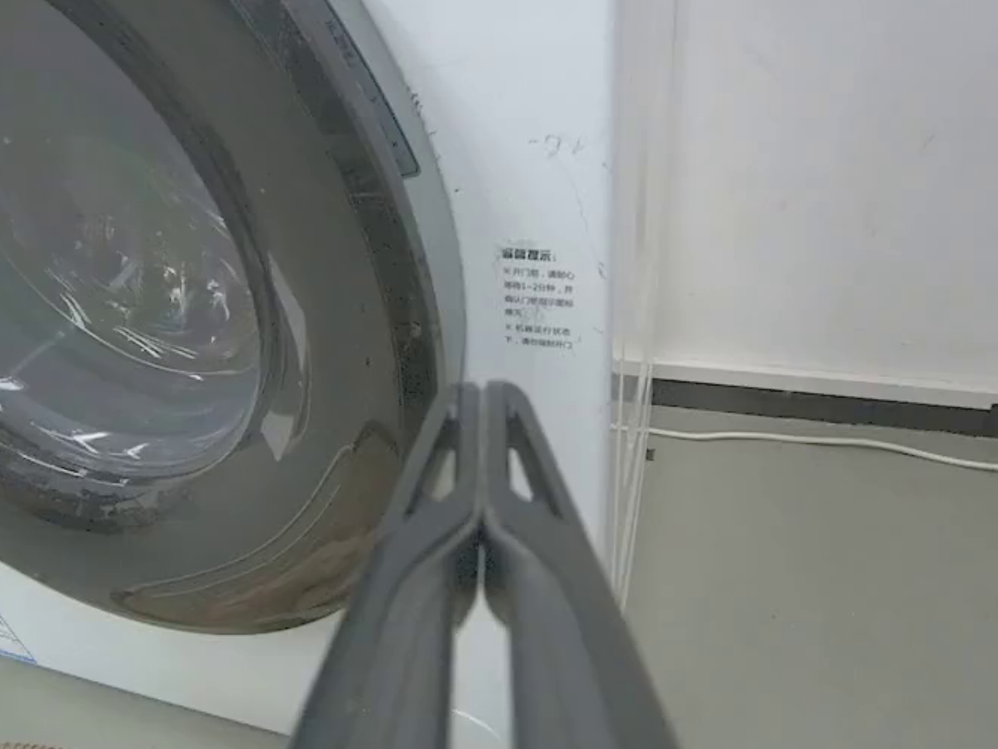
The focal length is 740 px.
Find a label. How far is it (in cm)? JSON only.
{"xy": [539, 281], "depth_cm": 29.7}
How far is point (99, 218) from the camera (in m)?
0.410
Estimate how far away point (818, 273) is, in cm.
81.8
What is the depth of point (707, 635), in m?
0.701
